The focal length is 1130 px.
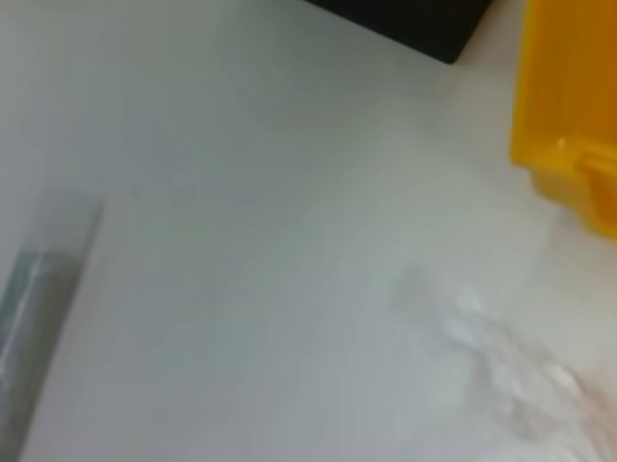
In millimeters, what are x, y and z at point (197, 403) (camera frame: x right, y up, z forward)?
(-28, -43, 293)

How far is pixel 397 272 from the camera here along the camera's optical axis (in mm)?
293

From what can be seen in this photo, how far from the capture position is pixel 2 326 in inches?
12.10

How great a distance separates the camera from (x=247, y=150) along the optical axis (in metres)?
0.32

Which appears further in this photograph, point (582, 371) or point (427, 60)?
point (427, 60)

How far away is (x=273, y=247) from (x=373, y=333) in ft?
0.12

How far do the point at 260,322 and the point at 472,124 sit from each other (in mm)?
78

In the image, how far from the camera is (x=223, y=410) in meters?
0.29

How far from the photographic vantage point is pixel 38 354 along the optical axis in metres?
0.31

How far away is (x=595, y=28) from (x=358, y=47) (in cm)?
11.2

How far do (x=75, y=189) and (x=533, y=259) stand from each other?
0.13 metres

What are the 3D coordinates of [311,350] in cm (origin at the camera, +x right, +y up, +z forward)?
(0.1, -3.0, 29.1)

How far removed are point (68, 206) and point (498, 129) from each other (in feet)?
0.40

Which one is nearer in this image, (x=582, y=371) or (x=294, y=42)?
(x=582, y=371)

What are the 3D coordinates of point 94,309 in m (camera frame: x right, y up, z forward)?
(-0.056, -0.021, 0.310)

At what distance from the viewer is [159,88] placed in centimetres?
33.3

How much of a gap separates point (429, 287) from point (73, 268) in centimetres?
9.8

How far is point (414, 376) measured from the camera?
28.2 centimetres

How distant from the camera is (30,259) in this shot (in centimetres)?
31.7

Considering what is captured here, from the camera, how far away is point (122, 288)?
310 millimetres

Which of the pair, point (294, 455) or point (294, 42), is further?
point (294, 42)
